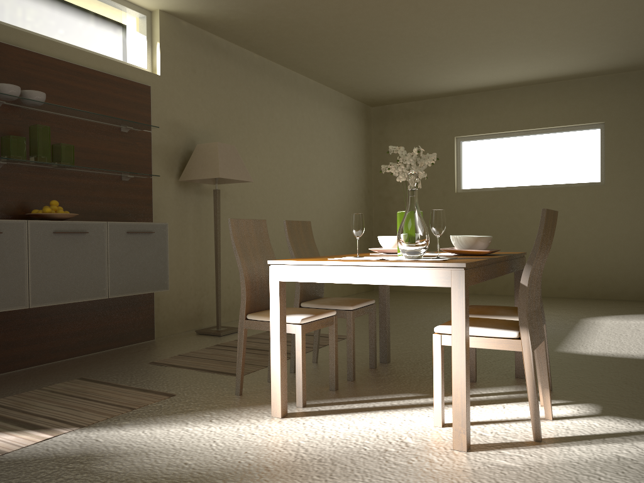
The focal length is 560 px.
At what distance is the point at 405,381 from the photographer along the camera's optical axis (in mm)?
3462

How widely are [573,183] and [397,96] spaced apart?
2820 millimetres

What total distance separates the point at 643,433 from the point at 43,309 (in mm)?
3811

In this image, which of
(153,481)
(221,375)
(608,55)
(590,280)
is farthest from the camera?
(590,280)

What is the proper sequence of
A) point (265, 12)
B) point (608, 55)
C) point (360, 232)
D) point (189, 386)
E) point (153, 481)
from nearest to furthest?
point (153, 481) → point (360, 232) → point (189, 386) → point (265, 12) → point (608, 55)

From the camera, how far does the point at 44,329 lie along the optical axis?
4056 mm

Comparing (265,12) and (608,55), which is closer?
(265,12)

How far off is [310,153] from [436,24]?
8.13 feet

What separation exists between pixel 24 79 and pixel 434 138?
6055mm

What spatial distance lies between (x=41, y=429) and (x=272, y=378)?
3.65 ft

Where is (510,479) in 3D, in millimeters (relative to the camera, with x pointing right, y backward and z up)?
(698, -2066, -882)

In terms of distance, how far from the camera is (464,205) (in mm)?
8379

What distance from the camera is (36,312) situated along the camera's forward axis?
400 cm

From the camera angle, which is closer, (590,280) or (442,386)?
(442,386)

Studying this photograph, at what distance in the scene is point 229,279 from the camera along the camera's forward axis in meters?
5.94

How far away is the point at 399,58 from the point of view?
659 cm

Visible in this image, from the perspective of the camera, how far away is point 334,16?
5.31 m

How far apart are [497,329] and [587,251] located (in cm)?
577

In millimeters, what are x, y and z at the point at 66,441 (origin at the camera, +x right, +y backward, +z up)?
(-1146, -2507, -900)

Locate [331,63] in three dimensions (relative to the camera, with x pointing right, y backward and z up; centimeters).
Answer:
(12, -675, 216)

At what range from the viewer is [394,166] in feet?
9.92

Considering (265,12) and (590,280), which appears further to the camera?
(590,280)

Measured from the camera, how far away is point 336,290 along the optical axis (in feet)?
26.3
